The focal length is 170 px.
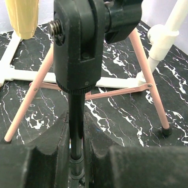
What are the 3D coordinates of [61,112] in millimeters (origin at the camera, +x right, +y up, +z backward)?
(-76, -44, -393)

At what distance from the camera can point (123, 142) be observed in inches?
14.51

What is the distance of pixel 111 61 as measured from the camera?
0.523 m

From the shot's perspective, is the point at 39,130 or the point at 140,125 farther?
the point at 140,125

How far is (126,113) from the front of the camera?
0.415 m

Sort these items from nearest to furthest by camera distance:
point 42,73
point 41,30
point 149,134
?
point 42,73, point 149,134, point 41,30

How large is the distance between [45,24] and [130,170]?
667mm

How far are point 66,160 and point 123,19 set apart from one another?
0.272 ft

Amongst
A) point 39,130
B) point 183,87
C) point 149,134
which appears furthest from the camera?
point 183,87

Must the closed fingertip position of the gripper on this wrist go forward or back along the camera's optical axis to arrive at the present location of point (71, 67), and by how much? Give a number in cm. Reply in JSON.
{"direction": "back", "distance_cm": 7.0}

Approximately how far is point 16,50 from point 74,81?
500 mm

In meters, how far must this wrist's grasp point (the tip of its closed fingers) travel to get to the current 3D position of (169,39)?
0.268

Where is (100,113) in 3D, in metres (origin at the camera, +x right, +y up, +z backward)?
(0.014, -0.046, -0.406)

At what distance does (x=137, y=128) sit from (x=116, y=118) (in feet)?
0.169

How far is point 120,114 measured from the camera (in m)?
0.411

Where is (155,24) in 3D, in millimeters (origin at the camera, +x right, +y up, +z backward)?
(242, 276, -689)

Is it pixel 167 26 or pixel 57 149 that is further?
pixel 167 26

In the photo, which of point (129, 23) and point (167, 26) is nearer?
point (129, 23)

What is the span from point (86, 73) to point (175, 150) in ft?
0.186

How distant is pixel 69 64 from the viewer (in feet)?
0.255

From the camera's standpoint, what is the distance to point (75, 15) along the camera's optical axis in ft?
0.225

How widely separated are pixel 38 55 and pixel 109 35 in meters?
0.460

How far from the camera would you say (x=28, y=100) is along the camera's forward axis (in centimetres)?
26.9

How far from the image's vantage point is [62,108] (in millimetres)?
401

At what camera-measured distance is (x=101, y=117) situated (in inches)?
15.70

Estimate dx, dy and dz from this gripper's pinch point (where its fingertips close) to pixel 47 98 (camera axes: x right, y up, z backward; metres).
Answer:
(-0.098, 0.007, -0.263)

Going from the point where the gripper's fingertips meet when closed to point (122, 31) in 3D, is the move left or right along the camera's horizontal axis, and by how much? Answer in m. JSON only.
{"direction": "right", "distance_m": 0.030}
